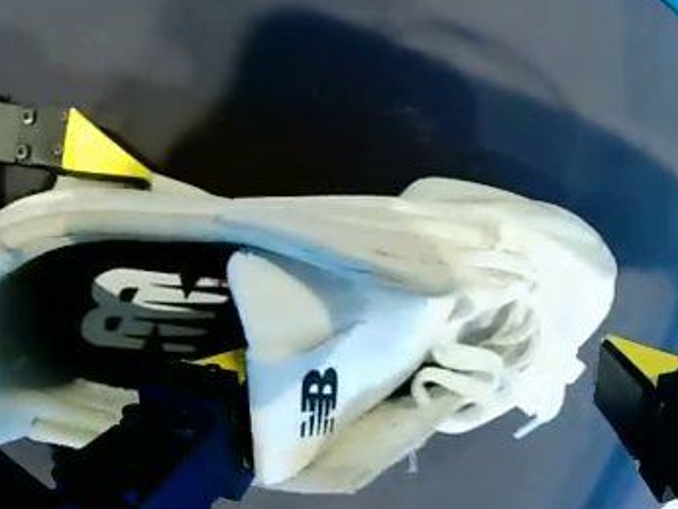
Q1. I'd like to know which is nearer the camera: the spot at (547,50) or the spot at (553,478).
A1. the spot at (547,50)

Q2. In this picture, how far from the camera is the spot at (350,0)?
A2. 7.0 in

Q3. Estimate the depth separation of the spot at (559,423) relative to the spot at (407,46).
A3. 2.8 in

